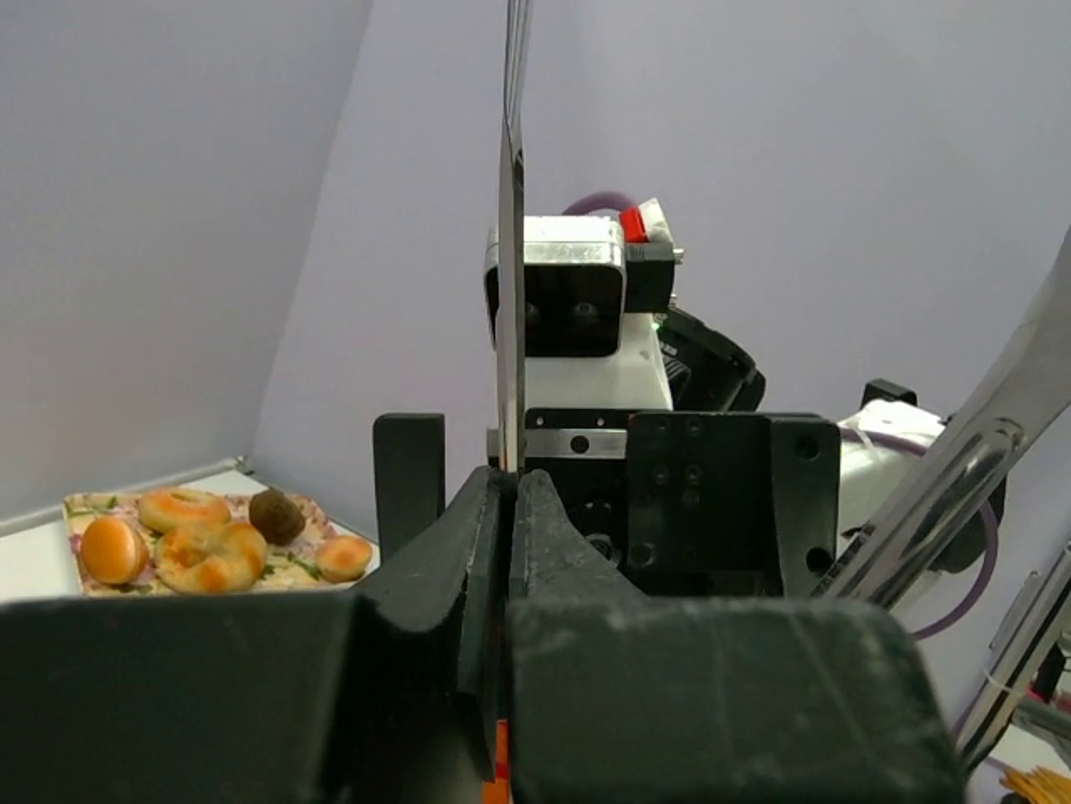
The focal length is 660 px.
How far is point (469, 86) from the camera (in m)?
0.85
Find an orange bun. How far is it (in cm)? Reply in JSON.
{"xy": [112, 551], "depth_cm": 63.5}
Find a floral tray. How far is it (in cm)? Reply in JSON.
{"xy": [292, 568], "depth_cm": 77.7}
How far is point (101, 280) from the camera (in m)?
0.69
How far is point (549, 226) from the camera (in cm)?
20.7
